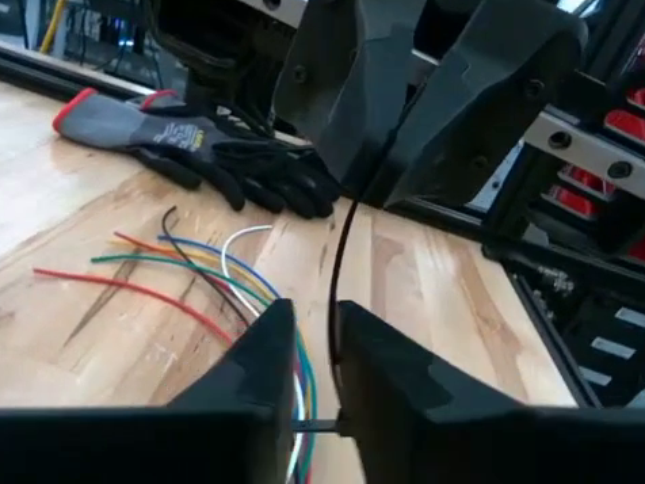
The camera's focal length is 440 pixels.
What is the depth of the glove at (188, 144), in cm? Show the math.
True size ~ 27.2 cm
Edge pixels: (75, 99), (333, 202)
Size in pixels = sqrt((333 - 75)**2 + (202 - 99)**2) = 278 px
Depth = focal length * true size / size in pixels = 440 * 27.2 / 278 = 43.1 cm
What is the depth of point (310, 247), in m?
0.378
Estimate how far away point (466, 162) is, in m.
0.140
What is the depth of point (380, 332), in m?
0.084
